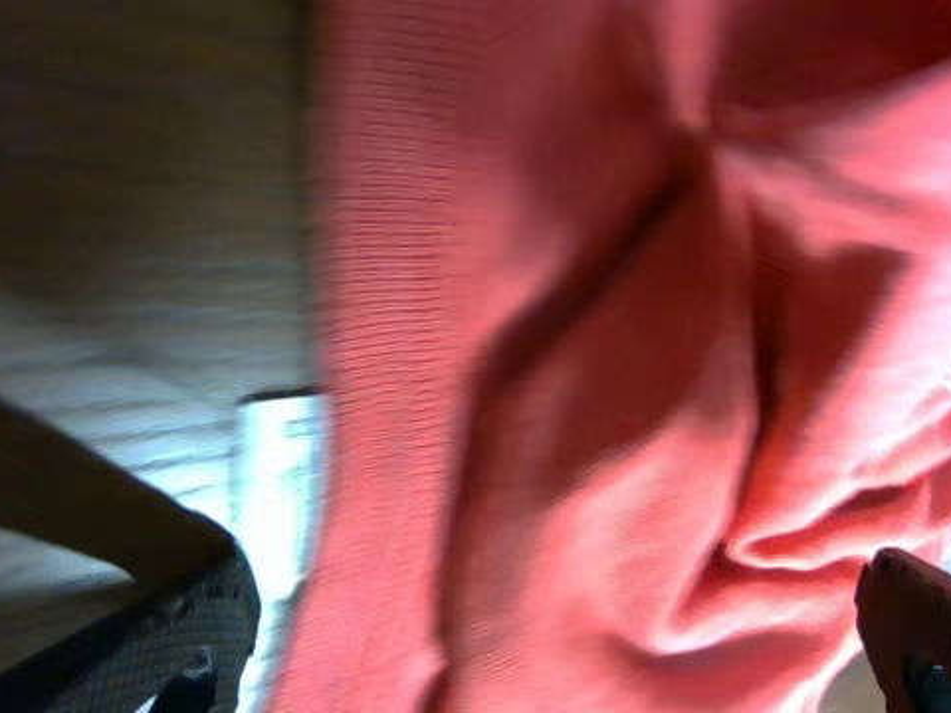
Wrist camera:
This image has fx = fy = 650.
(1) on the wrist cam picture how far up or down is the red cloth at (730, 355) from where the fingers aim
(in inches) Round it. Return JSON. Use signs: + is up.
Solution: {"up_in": 1}
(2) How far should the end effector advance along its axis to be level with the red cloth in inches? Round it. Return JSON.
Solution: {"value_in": 1}
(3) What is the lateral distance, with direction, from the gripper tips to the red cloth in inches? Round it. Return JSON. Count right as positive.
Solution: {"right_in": 1}
